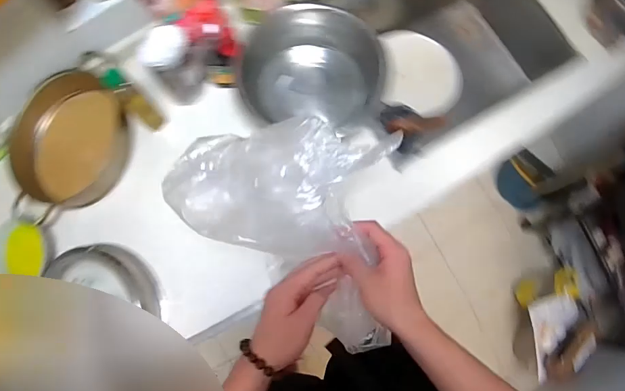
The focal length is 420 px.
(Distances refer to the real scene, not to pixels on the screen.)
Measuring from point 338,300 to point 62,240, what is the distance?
1.956ft

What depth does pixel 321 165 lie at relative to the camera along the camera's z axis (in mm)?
412

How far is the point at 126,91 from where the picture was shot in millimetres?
717

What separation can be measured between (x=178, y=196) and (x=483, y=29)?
1000mm

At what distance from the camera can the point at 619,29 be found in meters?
0.785

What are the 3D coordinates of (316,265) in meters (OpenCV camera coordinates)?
(0.005, 0.079, 0.461)

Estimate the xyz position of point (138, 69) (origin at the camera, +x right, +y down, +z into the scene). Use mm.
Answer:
(-319, -227, 687)

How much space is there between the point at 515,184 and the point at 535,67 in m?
0.632

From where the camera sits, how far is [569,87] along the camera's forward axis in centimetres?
81.3

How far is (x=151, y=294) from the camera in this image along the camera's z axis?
0.700 metres

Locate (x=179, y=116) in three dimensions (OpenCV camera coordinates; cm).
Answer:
(-26.7, -15.7, 79.2)

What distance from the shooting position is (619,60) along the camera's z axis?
789 millimetres

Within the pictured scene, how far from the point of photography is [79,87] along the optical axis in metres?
0.776

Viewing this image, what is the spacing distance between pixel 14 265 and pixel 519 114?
111.3 centimetres

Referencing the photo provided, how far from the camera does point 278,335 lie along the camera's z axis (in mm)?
416

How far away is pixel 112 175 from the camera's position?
75.8 centimetres

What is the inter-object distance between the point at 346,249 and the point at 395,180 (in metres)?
0.322

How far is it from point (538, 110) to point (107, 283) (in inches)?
36.95
